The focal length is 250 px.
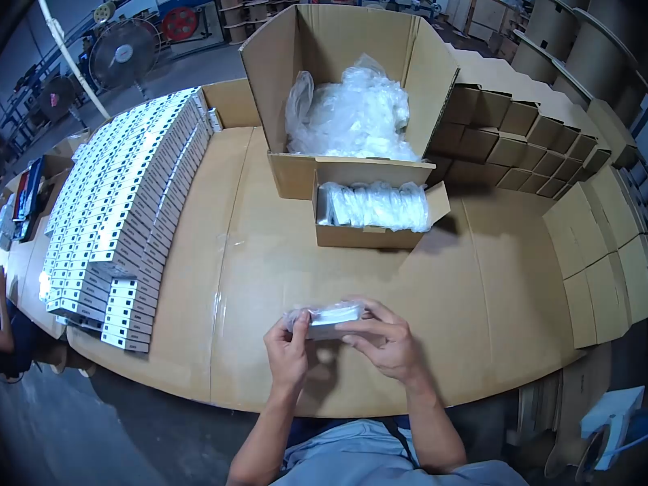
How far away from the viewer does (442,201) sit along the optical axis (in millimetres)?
424

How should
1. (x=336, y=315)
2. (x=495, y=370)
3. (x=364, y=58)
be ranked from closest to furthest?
(x=336, y=315)
(x=495, y=370)
(x=364, y=58)

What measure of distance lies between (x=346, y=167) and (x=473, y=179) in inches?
15.70

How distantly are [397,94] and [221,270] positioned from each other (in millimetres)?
592

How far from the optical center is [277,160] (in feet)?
1.543

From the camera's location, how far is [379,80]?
52.4 cm

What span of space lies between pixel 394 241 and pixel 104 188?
0.702 metres

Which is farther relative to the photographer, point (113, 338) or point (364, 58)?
point (364, 58)

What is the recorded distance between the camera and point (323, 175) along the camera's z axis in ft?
1.554

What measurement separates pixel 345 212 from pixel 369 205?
2.07 inches

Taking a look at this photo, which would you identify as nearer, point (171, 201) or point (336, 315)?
point (336, 315)

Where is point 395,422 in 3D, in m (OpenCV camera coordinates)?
(0.152, 0.377, 0.411)

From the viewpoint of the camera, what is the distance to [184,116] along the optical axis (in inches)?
21.30

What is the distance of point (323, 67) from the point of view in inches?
20.96

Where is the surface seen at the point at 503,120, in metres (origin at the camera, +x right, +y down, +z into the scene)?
(0.410, -0.279, 0.407)

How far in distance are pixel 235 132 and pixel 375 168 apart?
0.496 m

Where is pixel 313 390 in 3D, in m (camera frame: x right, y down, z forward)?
(-0.018, 0.276, 0.409)

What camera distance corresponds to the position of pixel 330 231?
50.7 centimetres

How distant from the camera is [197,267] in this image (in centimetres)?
53.2

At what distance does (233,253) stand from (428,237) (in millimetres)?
449

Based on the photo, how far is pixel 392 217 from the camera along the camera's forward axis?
453 millimetres

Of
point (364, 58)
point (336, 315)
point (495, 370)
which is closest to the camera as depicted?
point (336, 315)
